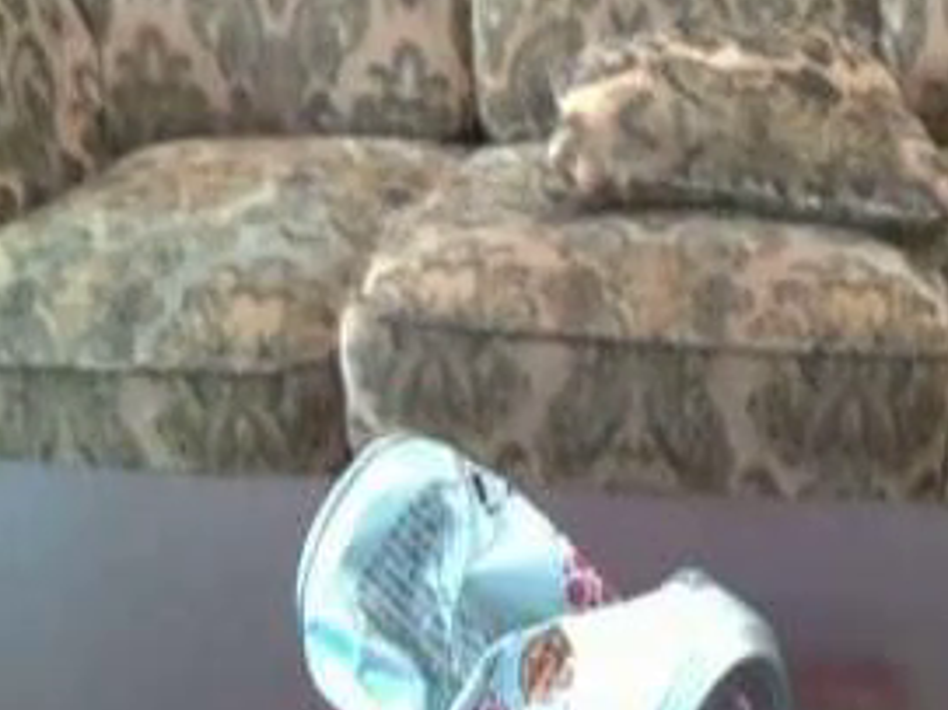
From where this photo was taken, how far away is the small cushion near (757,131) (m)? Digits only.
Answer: 1.146
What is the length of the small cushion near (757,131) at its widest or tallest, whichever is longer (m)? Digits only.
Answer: 0.379
